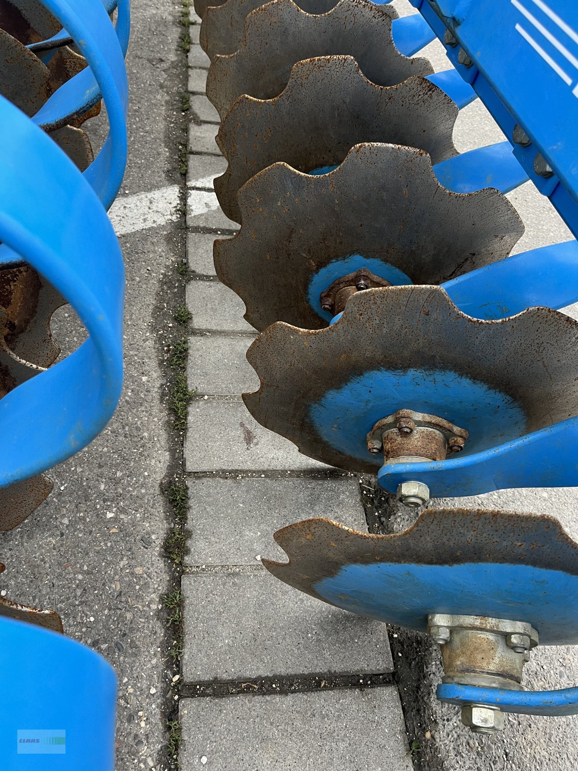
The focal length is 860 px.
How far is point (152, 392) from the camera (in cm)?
160.5
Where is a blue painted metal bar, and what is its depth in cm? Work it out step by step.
Location: (481, 169)
Edge pixels: (435, 173), (522, 167)
Apparent size = sqrt((522 - 435)^2 + (173 - 167)^2) = 87 px
Physical size ≈ 15.6 cm
Depth = focal length * physical size / apparent size = 860 * 15.6 / 87 = 154.2 cm
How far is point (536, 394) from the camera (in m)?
1.214
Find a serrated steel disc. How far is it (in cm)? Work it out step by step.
Location: (355, 232)
Edge pixels: (214, 255), (512, 206)
Apparent size = sqrt((512 - 214)^2 + (255 - 206)^2) = 302 px
Physical size ≈ 47.3 cm
Depth = focal length * physical size / apparent size = 860 * 47.3 / 302 = 134.7 cm
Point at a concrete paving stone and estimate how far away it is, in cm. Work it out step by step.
Location: (272, 631)
Edge pixels: (184, 618), (389, 650)
Apparent size = sqrt((389 - 184)^2 + (650 - 618)^2) = 207 px
Physical size ≈ 32.3 cm
Depth = focal length * physical size / apparent size = 860 * 32.3 / 207 = 134.2 cm
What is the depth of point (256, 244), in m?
1.384
